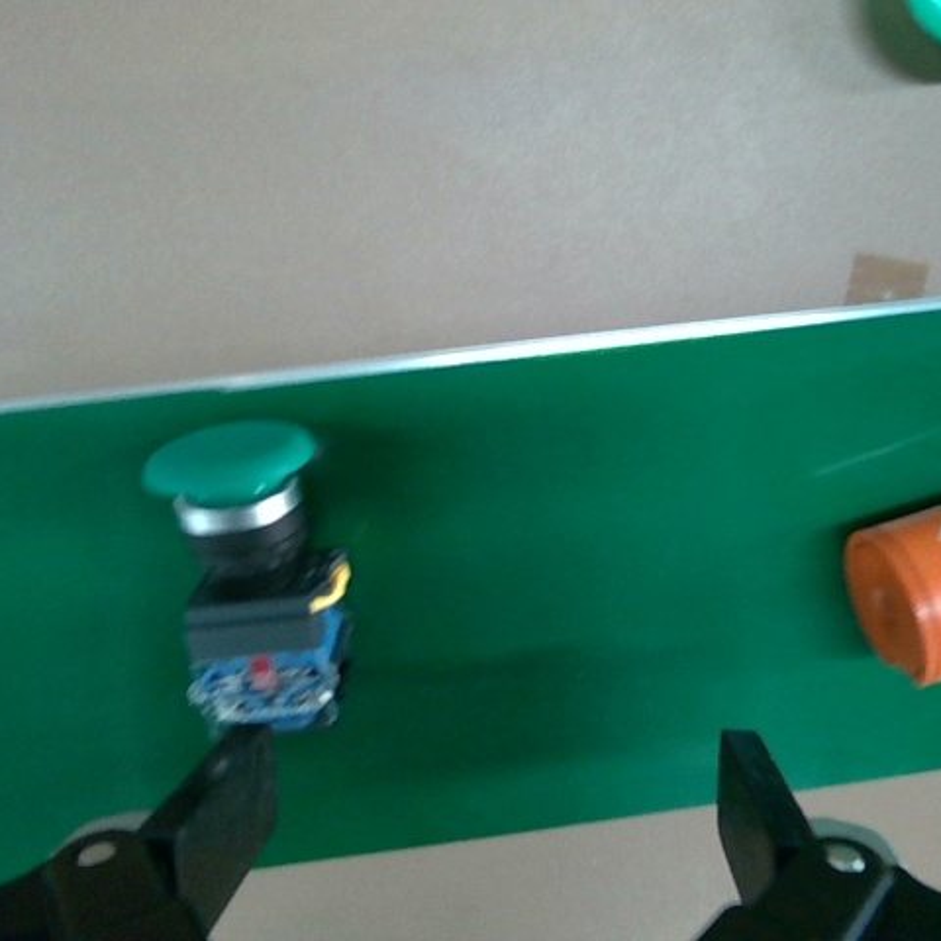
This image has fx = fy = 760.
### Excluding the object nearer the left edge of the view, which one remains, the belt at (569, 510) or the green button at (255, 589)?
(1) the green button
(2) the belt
2

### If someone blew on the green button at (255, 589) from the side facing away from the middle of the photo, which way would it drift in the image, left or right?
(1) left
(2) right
2

